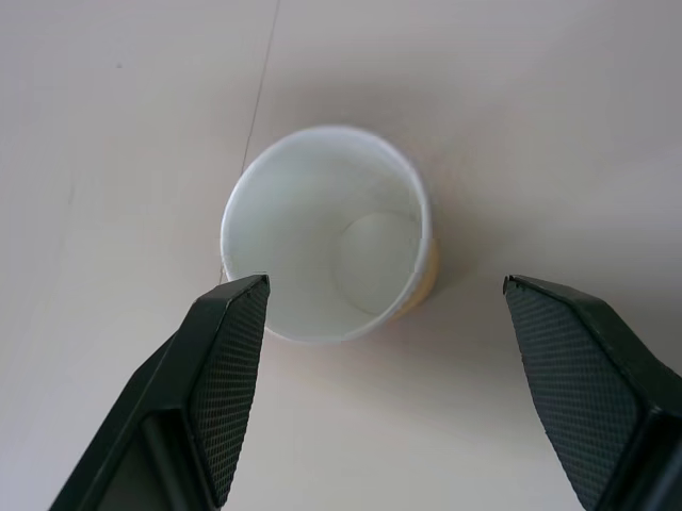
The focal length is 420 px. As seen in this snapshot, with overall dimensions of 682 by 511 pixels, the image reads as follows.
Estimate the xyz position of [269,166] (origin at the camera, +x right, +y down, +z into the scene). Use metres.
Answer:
(-0.027, -0.034, 0.157)

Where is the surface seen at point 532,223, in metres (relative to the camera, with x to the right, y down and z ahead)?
(0.089, -0.016, 0.196)

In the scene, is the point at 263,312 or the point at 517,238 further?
the point at 517,238

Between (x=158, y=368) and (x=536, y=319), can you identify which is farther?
(x=536, y=319)

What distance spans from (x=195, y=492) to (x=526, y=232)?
0.584ft

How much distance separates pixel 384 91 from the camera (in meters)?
0.231

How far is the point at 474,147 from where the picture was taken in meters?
0.210

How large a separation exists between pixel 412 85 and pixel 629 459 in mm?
204

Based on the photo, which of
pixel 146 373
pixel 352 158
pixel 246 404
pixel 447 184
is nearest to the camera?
pixel 146 373

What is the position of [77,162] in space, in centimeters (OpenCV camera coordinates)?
(-21.0, -7.6, 33.1)

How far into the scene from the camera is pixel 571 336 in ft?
0.245

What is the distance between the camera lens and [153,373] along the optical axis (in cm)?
6.3

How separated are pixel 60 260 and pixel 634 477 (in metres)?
0.382

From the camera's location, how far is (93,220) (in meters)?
0.319

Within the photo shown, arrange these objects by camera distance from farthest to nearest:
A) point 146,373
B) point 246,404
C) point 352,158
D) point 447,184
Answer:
1. point 447,184
2. point 352,158
3. point 246,404
4. point 146,373

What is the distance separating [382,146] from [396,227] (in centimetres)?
7.2

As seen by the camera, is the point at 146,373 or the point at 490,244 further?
the point at 490,244

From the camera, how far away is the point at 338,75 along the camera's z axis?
9.61 inches

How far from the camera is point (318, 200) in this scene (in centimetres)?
18.9

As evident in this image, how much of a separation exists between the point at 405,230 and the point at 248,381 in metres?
0.138

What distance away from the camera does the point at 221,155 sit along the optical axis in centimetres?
27.3

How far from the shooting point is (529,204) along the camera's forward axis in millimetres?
198
